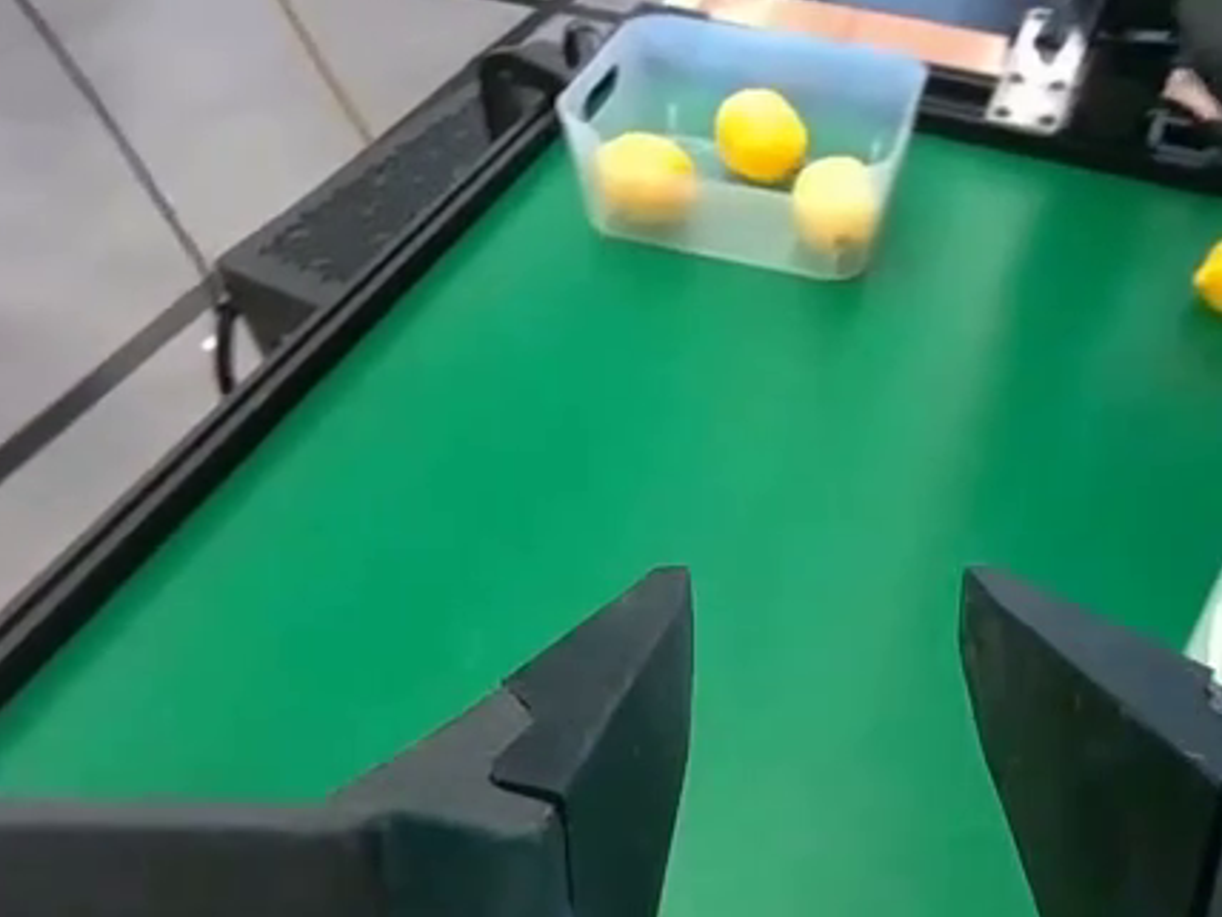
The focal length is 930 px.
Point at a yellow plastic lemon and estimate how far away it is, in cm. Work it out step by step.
Pixel: (758, 127)
Edges: (715, 137), (806, 137)
Size in the image = 806 - 715 = 91 px
True size ≈ 5.8 cm
Distance = focal length × true size / size in the image = 930 × 5.8 / 91 = 59.3 cm
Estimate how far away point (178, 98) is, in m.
2.400
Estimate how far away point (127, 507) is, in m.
0.419
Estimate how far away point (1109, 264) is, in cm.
57.2
